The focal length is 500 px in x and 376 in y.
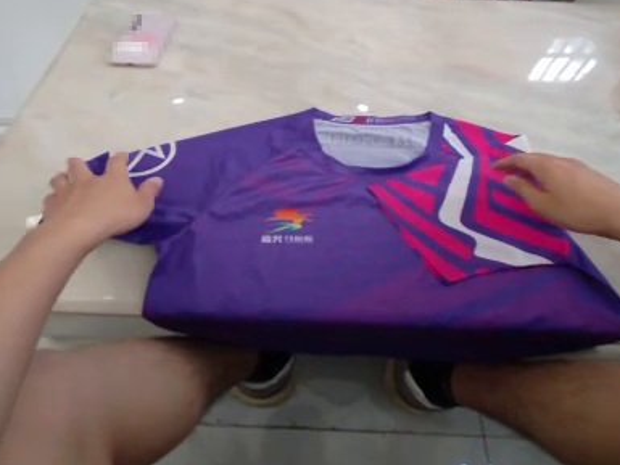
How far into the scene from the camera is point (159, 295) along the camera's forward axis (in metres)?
0.53

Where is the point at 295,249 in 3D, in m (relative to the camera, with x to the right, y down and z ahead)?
(-0.017, 0.019, 0.555)

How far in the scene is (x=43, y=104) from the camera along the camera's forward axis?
635 millimetres

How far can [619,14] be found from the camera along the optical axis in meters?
0.80

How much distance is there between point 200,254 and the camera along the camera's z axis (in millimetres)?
547

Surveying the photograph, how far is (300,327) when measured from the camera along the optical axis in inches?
21.74

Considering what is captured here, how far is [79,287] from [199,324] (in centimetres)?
12.8

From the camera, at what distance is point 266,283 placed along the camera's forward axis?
0.54m

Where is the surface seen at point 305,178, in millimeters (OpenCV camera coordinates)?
(-7, -87, 593)

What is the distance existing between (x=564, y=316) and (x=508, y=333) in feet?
0.19

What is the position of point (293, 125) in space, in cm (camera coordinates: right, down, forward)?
(-2.3, -18.3, 62.6)

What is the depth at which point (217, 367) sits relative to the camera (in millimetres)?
595

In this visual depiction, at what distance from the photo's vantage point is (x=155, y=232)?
55.4 centimetres

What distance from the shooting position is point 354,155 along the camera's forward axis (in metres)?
0.61

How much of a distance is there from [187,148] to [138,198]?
164 mm
